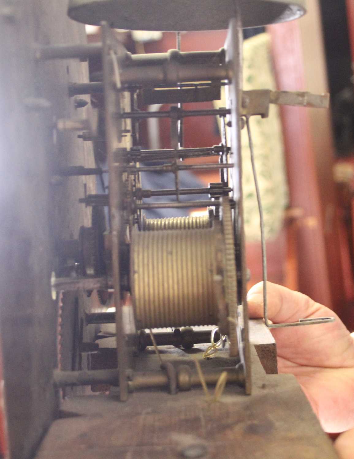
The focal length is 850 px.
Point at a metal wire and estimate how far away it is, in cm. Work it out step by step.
Location: (264, 252)
Edges: (247, 116), (291, 325)
Size in the image = √((291 − 247)² + (325 − 116)²) = 214 px
Physical size ≈ 10.4 cm
Depth = focal length × physical size ÷ size in the image = 850 × 10.4 ÷ 214 = 41.3 cm
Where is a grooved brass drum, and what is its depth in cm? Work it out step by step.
Location: (174, 277)
Edges: (169, 326), (179, 230)
Size in the image = √((179 − 169)² + (326 − 230)²) = 97 px
Physical size ≈ 4.3 cm
Depth = focal length × physical size ÷ size in the image = 850 × 4.3 ÷ 97 = 37.7 cm
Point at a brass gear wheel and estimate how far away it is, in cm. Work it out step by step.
Location: (229, 277)
Edges: (225, 196), (233, 356)
Size in the image = √((233 − 225)² + (356 − 196)²) = 160 px
Physical size ≈ 7.0 cm
Depth = focal length × physical size ÷ size in the image = 850 × 7.0 ÷ 160 = 37.2 cm
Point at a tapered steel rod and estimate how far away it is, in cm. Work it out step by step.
Location: (180, 113)
Edges: (116, 115), (230, 112)
Size in the image = √((230 − 116)² + (115 − 112)²) = 114 px
Physical size ≈ 5.3 cm
Depth = focal length × physical size ÷ size in the image = 850 × 5.3 ÷ 114 = 39.5 cm
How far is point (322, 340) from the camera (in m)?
0.508
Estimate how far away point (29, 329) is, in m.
0.360
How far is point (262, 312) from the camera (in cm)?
47.7
